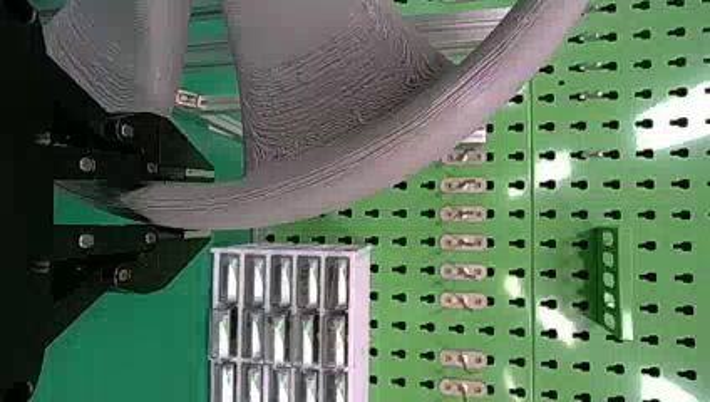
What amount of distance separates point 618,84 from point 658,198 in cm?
19.7

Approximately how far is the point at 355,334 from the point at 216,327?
0.201 metres

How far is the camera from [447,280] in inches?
24.61

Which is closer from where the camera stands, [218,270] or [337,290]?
[337,290]

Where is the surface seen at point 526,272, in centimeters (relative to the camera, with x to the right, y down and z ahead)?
(28.4, 11.4, 60.3)

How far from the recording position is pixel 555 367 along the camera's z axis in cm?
59.3

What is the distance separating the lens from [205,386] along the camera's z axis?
53.1cm

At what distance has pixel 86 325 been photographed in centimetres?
34.6

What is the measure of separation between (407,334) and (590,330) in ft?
0.970

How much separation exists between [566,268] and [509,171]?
0.185m

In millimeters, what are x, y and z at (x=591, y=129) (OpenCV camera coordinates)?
(391, -124, 596)

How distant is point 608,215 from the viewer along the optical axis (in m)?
0.594

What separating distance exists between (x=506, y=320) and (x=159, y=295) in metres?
0.527

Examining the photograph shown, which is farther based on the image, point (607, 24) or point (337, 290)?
point (607, 24)

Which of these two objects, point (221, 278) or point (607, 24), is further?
point (607, 24)

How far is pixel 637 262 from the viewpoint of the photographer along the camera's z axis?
57.5cm

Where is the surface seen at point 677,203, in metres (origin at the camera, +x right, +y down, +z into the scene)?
(0.509, -0.001, 0.568)

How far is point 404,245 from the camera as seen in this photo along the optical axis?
2.174ft

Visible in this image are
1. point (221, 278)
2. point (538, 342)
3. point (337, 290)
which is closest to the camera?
point (337, 290)

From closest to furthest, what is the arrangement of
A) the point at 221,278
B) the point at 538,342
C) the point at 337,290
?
the point at 337,290 < the point at 221,278 < the point at 538,342

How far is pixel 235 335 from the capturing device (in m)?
0.532

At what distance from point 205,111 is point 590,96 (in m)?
0.605

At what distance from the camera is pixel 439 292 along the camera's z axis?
62.6cm
